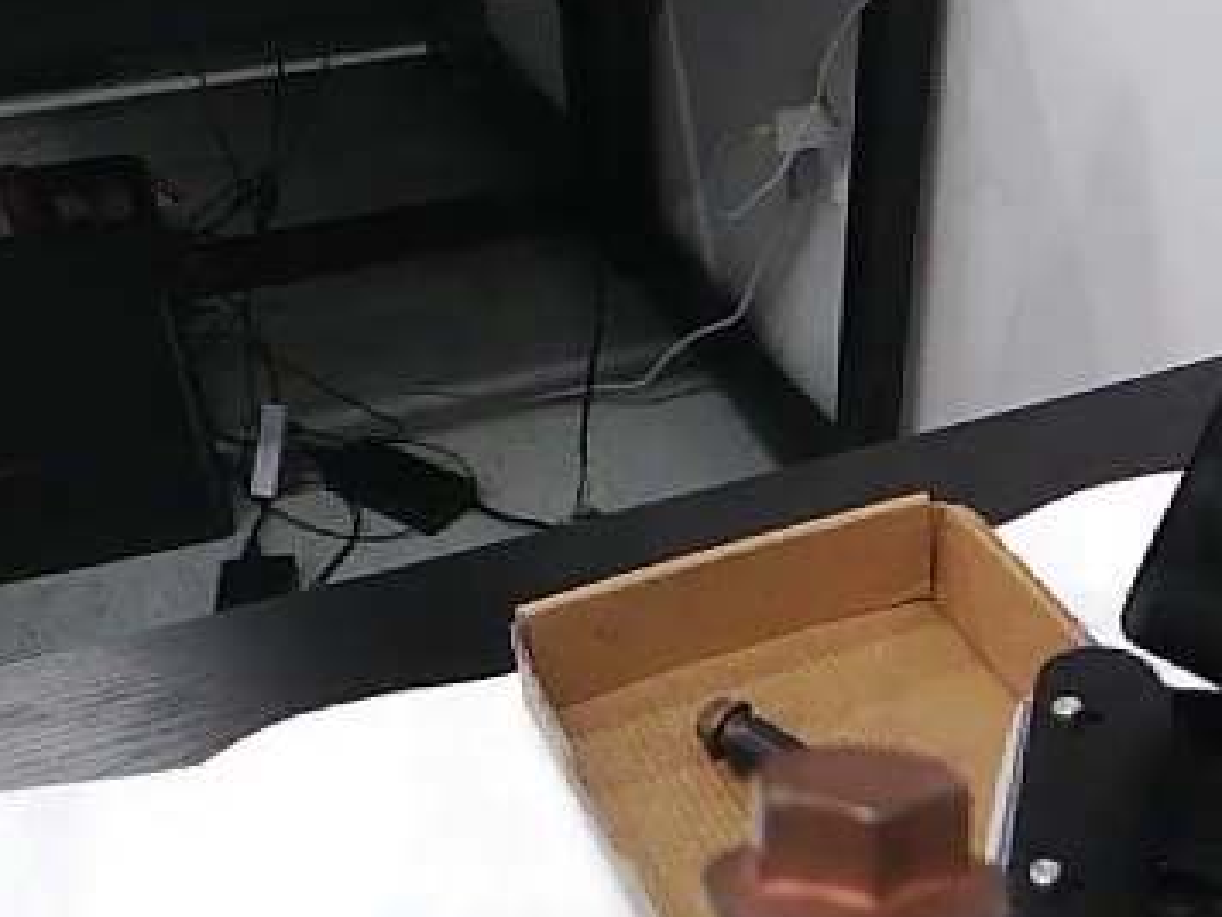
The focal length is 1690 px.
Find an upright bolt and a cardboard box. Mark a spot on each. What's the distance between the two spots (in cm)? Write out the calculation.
Upright bolt: pixel (846, 856), depth ≈ 10.3 cm
Cardboard box: pixel (616, 633), depth ≈ 54.9 cm
Gap across the image ≈ 6.6 cm
Depth gap = 54.9 − 10.3 = 44.6 cm
Total distance = √(gap across the image² + depth gap²) = √(6.6² + 44.6²) = 45.1 cm
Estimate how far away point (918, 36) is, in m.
1.397
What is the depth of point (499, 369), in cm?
198.9
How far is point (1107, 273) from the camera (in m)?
1.286
